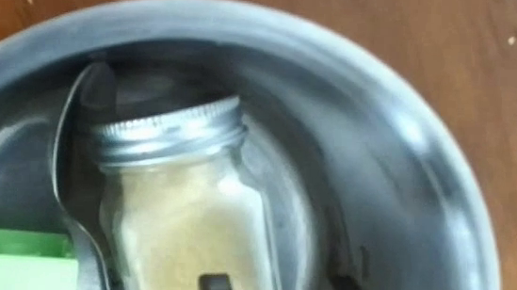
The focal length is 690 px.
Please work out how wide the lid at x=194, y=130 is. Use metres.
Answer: About 0.012 m.
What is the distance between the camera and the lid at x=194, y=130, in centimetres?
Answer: About 16.7 cm.
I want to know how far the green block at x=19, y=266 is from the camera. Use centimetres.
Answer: About 18.0 cm.
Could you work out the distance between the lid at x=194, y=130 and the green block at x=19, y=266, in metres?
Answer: About 0.058 m.
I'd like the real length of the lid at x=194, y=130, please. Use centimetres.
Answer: About 3.7 cm.
